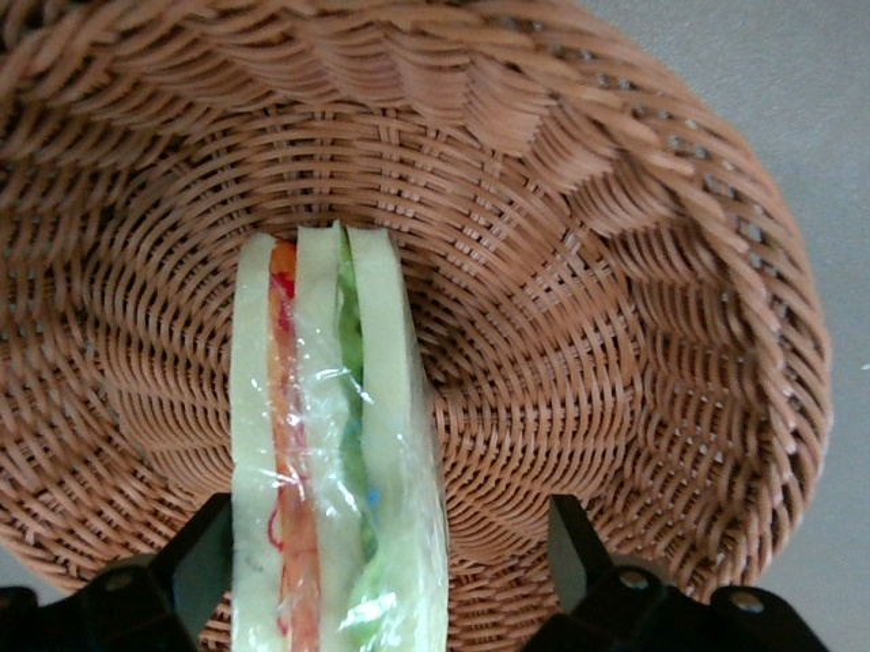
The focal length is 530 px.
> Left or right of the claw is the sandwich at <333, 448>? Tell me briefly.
Looks like left.
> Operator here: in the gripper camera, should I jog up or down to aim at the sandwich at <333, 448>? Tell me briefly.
Looks like up.
